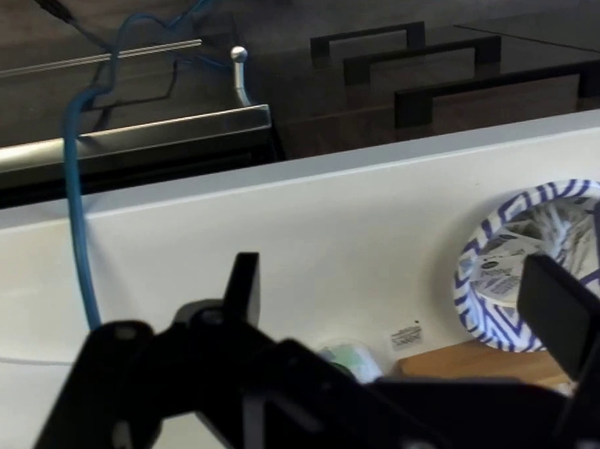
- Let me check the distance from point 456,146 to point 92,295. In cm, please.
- 28.1 cm
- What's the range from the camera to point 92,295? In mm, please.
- 331 mm
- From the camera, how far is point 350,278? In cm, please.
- 38.8 cm
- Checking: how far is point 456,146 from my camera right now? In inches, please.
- 14.2 in
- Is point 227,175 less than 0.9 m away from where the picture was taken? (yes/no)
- yes
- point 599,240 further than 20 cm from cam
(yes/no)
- yes
